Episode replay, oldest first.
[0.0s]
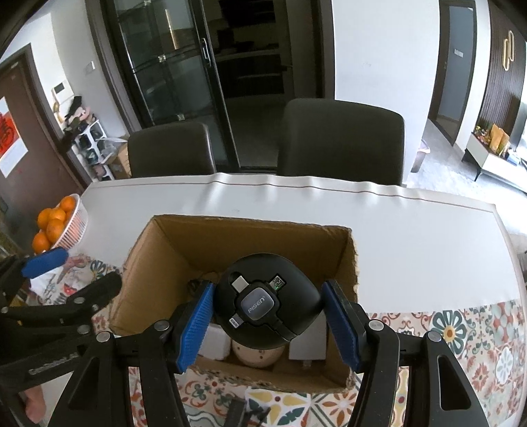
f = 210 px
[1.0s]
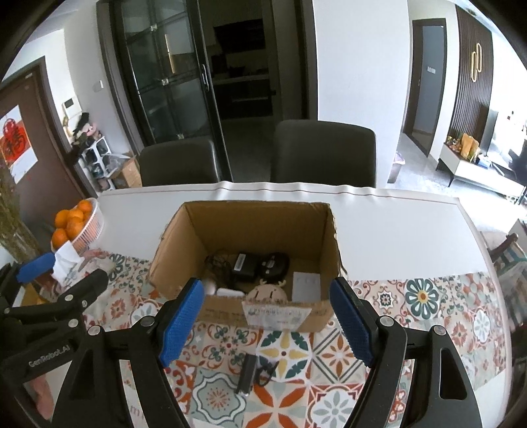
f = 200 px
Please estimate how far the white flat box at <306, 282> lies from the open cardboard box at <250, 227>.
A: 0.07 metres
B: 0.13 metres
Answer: B
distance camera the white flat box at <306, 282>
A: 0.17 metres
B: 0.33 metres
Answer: B
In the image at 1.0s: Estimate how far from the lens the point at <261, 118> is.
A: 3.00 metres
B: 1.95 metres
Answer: A
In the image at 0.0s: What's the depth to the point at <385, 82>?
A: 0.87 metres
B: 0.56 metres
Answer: A
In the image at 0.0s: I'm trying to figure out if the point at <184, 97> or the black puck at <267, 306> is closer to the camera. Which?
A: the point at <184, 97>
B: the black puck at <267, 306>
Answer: B
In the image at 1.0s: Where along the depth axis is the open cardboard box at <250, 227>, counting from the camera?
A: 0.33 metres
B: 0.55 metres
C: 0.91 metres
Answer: A
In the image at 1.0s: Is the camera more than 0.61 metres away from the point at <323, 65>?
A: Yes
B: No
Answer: A
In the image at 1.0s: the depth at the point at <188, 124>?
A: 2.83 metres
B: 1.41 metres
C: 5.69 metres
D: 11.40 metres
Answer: B
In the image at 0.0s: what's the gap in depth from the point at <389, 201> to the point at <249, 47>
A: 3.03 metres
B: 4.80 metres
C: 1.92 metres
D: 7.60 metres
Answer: C
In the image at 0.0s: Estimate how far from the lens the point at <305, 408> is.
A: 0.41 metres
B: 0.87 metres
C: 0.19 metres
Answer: C
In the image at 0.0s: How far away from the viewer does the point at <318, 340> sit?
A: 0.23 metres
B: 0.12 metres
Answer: A
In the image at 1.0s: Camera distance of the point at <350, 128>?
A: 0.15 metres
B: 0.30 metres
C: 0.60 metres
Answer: C
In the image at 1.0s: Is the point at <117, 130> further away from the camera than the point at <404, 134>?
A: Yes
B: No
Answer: B
